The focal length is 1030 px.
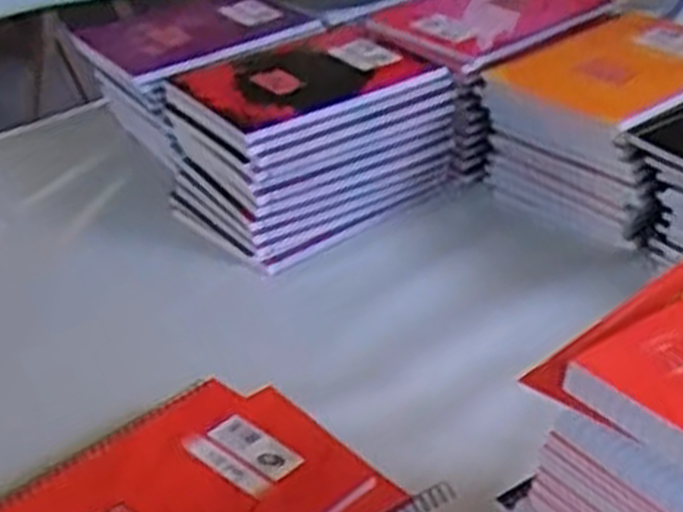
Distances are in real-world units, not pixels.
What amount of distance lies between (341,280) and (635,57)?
33.0 cm

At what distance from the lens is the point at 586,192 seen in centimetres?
87.4

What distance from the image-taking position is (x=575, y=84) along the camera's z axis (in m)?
0.897

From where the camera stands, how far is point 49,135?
3.761 feet

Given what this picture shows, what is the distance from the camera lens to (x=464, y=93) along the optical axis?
3.070 ft

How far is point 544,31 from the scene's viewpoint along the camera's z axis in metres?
0.995

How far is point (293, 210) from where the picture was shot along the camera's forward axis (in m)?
0.890

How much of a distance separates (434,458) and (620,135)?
0.985ft

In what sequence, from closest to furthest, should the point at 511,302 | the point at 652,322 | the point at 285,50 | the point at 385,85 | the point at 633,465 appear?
the point at 633,465 → the point at 652,322 → the point at 511,302 → the point at 385,85 → the point at 285,50

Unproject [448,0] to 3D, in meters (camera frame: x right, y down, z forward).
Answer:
(0.114, -0.270, 1.112)

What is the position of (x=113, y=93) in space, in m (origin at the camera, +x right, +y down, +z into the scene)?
(-0.251, -0.179, 1.151)

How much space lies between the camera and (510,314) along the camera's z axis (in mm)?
784

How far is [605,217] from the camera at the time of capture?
0.872m

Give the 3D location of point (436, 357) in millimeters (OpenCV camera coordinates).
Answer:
(71, 75, 760)

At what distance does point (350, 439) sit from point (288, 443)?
65 millimetres

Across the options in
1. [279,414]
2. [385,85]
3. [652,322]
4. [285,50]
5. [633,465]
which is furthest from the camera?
[285,50]

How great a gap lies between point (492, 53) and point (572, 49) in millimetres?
75

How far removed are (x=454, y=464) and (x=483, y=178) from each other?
0.359 m

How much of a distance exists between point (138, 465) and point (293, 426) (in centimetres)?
10.1

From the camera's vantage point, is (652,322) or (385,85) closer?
(652,322)

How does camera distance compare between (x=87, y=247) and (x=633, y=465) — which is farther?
(x=87, y=247)

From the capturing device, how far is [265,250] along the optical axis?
88.1cm
